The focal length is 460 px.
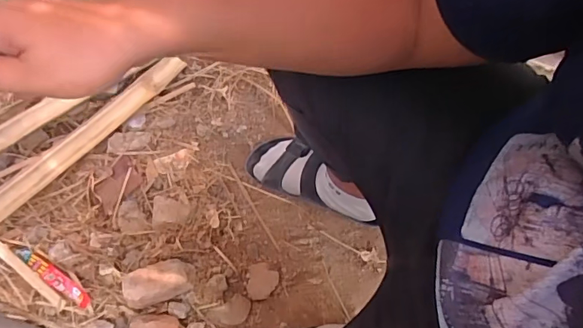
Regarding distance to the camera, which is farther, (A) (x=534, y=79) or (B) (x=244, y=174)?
(B) (x=244, y=174)

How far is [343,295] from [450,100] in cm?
44.9

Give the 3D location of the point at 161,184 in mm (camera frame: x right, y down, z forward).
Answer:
(-229, 35, 816)

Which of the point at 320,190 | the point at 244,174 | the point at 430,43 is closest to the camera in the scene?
the point at 430,43

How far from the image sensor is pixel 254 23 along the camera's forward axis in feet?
1.105

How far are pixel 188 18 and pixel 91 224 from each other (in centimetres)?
59.3

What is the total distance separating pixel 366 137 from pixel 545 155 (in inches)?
7.39

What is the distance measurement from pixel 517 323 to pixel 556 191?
94 millimetres

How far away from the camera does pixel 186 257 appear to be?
0.780 meters

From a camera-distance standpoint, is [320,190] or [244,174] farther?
[244,174]

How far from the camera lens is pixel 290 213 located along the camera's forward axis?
0.850 meters

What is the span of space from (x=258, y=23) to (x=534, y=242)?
0.808ft

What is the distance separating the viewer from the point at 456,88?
47.2 cm

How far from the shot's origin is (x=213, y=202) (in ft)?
2.677

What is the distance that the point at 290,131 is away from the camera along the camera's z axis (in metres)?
0.893

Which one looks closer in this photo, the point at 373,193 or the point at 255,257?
the point at 373,193

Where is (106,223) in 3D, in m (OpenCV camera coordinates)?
(-0.317, 0.102, 0.798)

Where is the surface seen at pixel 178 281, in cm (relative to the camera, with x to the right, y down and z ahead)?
(-17.7, 18.5, 73.0)

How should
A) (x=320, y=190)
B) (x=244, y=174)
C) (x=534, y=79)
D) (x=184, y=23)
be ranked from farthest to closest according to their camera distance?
1. (x=244, y=174)
2. (x=320, y=190)
3. (x=534, y=79)
4. (x=184, y=23)

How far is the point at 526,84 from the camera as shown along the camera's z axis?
0.452 metres

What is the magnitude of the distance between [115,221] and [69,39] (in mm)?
543

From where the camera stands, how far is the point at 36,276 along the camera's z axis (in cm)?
74.6

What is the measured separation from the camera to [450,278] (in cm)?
36.6
